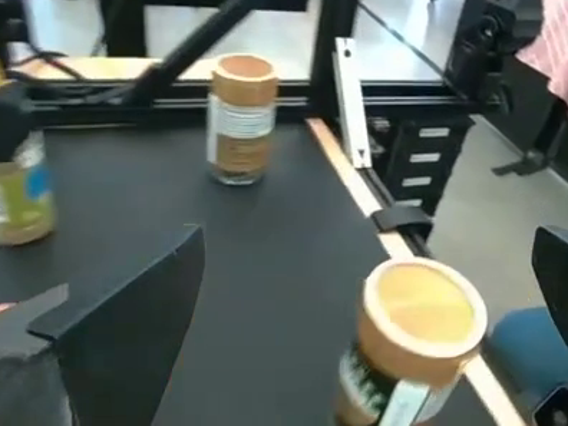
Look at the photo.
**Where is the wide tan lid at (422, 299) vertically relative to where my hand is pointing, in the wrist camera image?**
3.1 inches down

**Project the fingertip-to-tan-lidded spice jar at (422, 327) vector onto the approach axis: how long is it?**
roughly 3.0 inches

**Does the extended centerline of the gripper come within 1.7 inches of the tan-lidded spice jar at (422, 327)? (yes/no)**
no

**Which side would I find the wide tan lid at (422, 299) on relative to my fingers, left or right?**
right

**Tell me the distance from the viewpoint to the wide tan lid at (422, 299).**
roughly 8.8 inches

